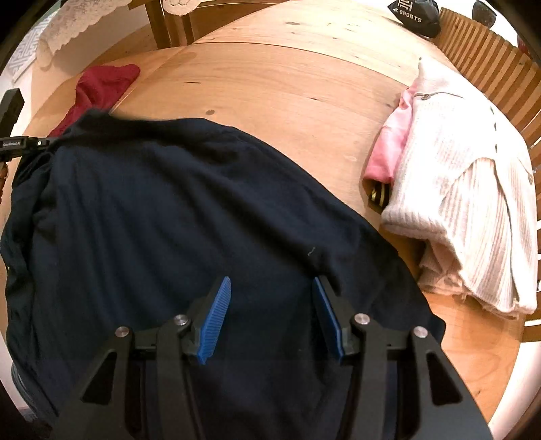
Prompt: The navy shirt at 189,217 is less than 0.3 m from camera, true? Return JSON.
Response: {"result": true}

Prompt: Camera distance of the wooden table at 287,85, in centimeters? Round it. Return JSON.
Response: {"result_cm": 18}

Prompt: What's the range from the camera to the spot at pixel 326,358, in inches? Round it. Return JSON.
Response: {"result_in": 4}

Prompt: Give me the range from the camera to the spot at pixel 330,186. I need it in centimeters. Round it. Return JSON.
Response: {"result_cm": 14}

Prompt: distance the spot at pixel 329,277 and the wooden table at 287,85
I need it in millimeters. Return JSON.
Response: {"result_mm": 187}

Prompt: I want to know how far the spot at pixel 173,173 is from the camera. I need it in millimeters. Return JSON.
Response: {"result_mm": 141}

